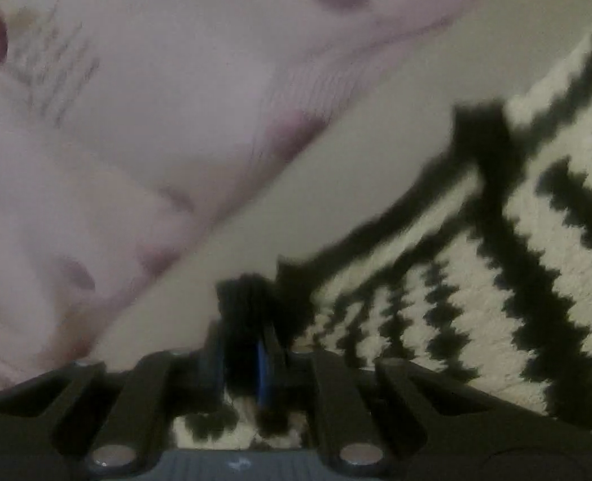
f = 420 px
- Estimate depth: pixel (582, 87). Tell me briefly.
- Close to 18.8 centimetres.
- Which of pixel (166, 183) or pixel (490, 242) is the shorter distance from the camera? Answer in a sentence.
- Pixel (490, 242) is closest.
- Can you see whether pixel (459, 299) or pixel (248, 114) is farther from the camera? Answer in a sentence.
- My answer is pixel (248, 114).
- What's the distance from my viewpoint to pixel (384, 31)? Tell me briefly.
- 37.2 centimetres, roughly.
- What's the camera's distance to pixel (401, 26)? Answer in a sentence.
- Pixel (401, 26) sits about 36.9 centimetres away.
